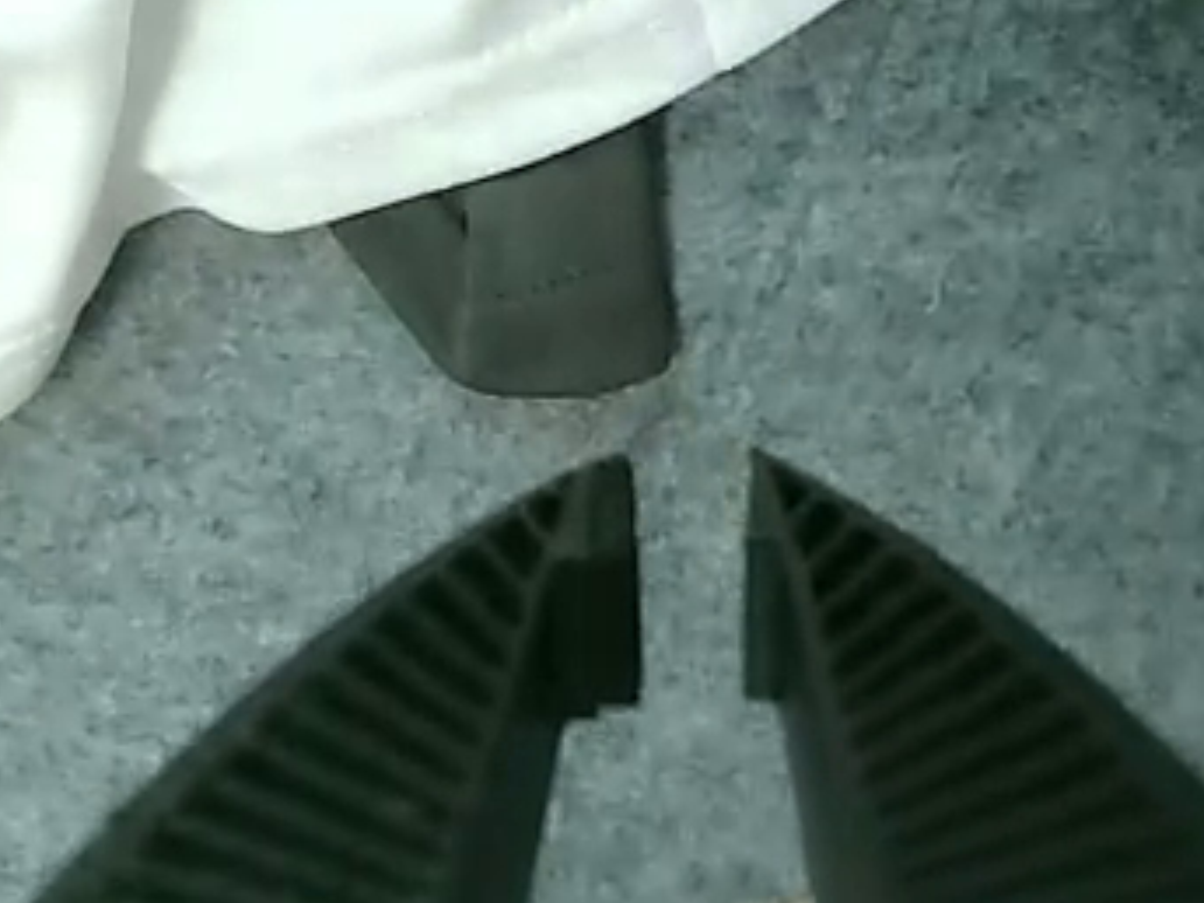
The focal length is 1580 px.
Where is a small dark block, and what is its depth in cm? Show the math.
Position in the image: (526, 278)
Opposite edges: (501, 177), (577, 398)
Size in the image = √((577 − 501)² + (398 − 177)²) = 234 px
Real size ≈ 3.5 cm
Distance = focal length × real size ÷ size in the image = 1580 × 3.5 ÷ 234 = 23.6 cm
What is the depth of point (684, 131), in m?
0.230
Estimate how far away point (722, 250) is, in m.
0.233
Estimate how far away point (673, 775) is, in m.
0.249
